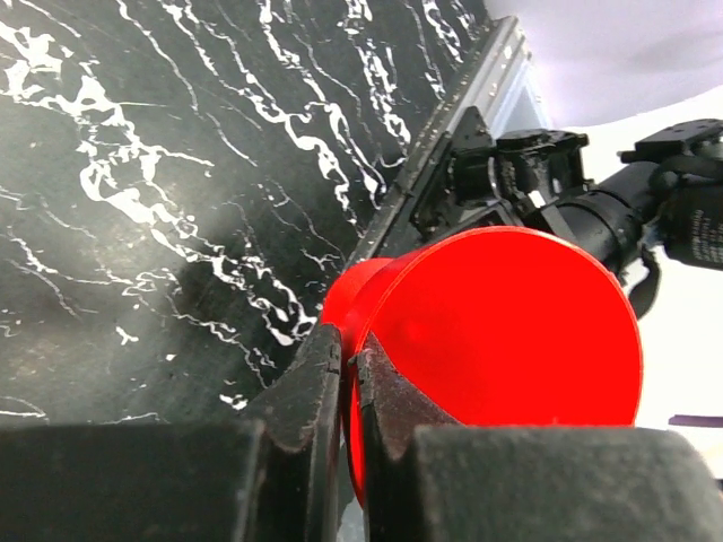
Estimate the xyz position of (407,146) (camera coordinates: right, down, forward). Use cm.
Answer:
(4.9, -13.5, 53.0)

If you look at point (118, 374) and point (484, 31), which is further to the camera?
point (484, 31)

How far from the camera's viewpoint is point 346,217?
461 mm

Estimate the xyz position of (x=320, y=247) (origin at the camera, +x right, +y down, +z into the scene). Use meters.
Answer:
(-0.037, -0.021, 0.439)

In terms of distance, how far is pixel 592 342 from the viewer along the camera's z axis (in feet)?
0.468

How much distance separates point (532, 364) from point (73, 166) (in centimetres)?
27.9

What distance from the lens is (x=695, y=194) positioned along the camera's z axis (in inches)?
11.09

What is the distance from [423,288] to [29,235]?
23.8 centimetres

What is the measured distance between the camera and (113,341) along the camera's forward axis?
1.007 feet

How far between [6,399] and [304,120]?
0.967 ft

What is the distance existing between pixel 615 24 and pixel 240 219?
589 mm

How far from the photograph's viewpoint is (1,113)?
26.3 cm

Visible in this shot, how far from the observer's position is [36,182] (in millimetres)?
276

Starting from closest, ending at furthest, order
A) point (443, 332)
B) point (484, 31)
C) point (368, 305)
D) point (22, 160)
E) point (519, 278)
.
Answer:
point (368, 305) < point (519, 278) < point (443, 332) < point (22, 160) < point (484, 31)

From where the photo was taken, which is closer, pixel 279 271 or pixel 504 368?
pixel 504 368

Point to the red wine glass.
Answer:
(503, 328)

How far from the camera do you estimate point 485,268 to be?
0.495ft

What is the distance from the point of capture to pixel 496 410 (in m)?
0.168
